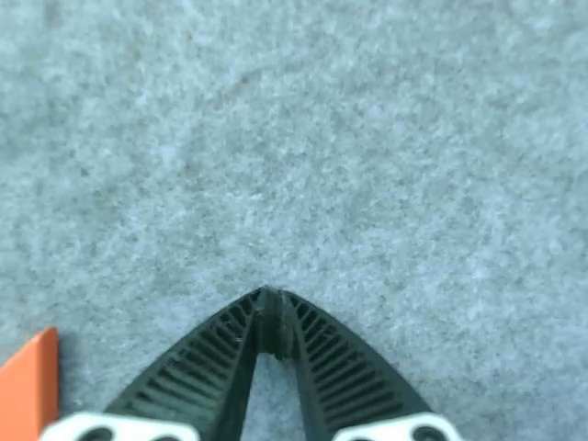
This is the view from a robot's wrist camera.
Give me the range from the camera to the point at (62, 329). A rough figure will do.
12 cm.
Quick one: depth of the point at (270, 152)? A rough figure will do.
12 cm.
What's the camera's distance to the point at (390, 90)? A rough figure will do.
11 cm.
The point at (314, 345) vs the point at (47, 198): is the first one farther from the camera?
Nope.
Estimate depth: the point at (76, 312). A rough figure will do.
12 cm.
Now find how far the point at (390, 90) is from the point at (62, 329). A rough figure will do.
12 cm.
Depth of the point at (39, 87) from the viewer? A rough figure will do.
12 cm.
